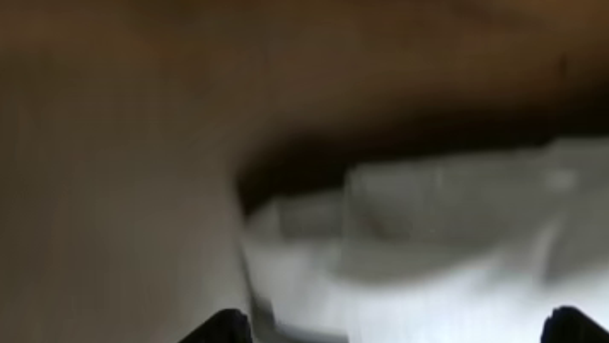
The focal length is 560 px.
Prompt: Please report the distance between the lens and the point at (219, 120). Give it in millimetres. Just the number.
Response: 198

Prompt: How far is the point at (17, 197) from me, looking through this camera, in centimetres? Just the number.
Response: 20

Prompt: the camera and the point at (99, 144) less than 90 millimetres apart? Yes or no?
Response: no

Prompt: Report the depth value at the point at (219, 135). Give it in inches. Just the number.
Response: 8

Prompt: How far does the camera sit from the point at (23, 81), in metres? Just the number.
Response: 0.19

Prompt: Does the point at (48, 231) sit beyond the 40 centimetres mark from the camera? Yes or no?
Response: no

